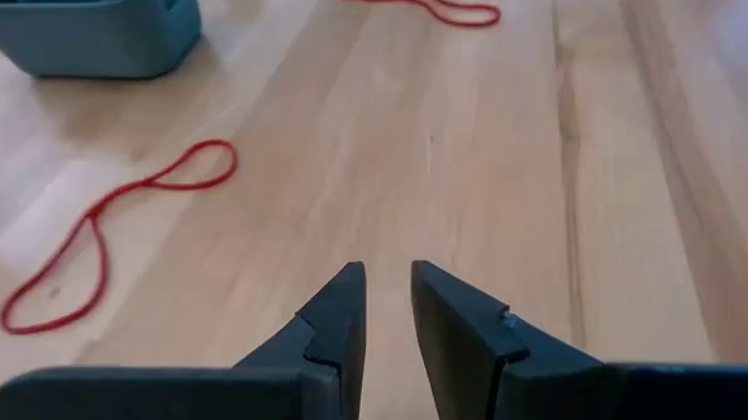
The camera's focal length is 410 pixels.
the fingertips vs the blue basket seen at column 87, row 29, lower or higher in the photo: lower
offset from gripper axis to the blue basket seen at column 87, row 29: 0.179m left and 0.078m up
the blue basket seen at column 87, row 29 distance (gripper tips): 0.274m
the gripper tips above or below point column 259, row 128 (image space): below
